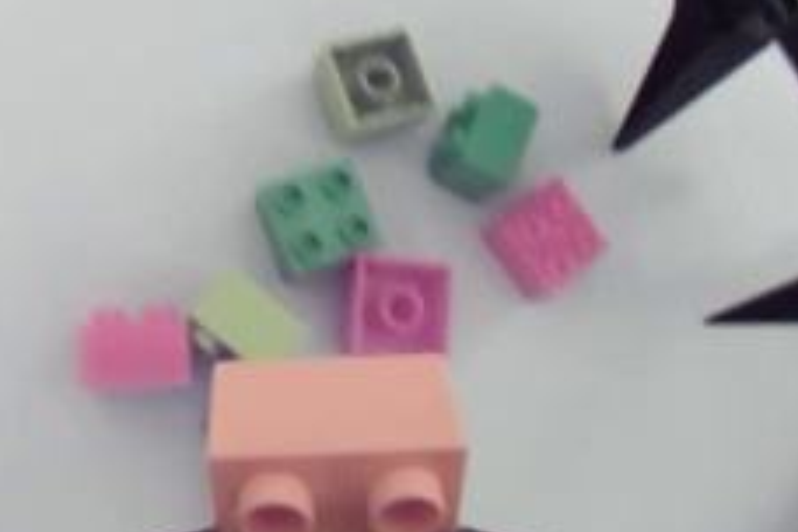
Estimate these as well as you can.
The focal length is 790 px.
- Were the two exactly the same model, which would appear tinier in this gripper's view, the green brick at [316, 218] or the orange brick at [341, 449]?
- The green brick.
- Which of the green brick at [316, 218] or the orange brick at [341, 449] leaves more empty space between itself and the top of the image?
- The orange brick.
